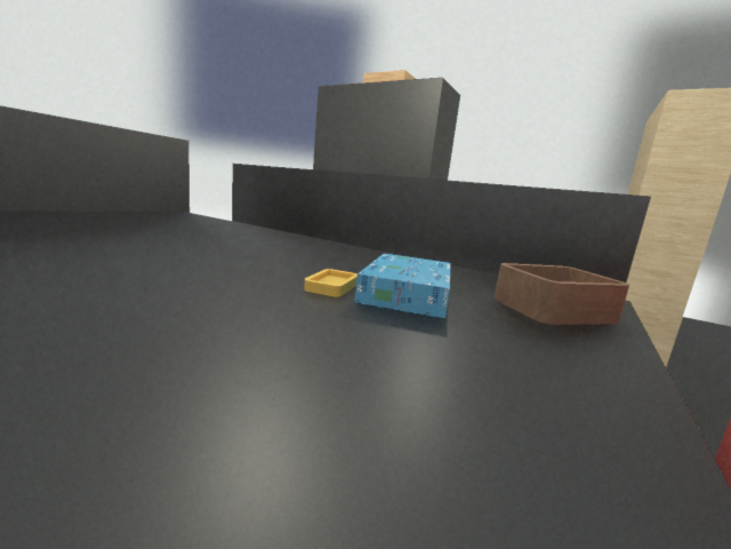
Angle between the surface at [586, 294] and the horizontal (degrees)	90
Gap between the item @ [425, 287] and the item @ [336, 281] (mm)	17
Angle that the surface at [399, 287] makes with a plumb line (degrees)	1
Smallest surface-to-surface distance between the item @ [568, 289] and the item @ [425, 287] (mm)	65
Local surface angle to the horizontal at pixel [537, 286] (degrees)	90
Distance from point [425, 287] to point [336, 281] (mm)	134
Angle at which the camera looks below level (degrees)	13
